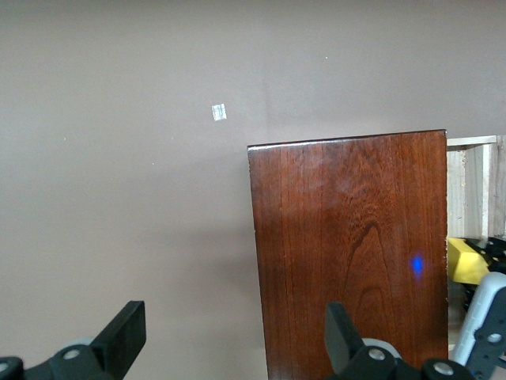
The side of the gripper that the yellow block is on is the right.
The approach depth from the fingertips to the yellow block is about 271mm.
